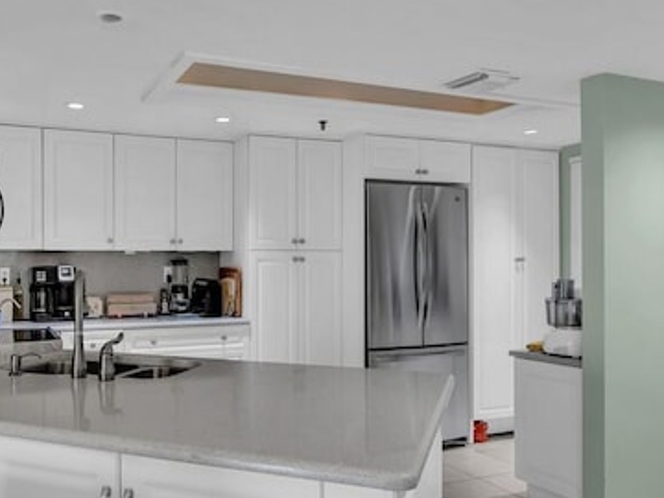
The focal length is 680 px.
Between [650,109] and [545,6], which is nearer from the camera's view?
[545,6]

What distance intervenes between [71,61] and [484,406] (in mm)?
3914

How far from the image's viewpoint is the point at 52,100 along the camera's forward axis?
146 inches

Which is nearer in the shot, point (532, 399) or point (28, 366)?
point (28, 366)

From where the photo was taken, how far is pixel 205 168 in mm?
4953

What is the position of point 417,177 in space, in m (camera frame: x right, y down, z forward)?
(0.60, -0.52, 5.17)

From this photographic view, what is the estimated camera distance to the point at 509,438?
559 cm

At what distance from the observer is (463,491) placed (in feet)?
13.8

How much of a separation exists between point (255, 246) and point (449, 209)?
1469mm

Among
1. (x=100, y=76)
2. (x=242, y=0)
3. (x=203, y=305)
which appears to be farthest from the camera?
(x=203, y=305)

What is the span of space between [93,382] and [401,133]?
3.38m

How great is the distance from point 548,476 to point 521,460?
0.20 meters

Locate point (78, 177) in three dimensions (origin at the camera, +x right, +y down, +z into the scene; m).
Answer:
(-1.73, -0.49, 4.48)

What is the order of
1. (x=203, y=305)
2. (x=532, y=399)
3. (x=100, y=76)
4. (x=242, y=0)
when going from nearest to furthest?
(x=242, y=0) → (x=100, y=76) → (x=532, y=399) → (x=203, y=305)

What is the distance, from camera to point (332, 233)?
5.11m

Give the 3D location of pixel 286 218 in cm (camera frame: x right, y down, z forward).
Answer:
(-34, -22, 496)

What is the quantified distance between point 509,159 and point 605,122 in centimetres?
199

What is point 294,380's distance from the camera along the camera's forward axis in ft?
7.50

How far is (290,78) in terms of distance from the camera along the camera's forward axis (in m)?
3.64

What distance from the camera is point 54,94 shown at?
360 centimetres

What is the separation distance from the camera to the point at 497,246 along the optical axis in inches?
216

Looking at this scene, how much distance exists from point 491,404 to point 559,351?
1654mm

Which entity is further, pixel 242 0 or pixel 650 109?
pixel 650 109
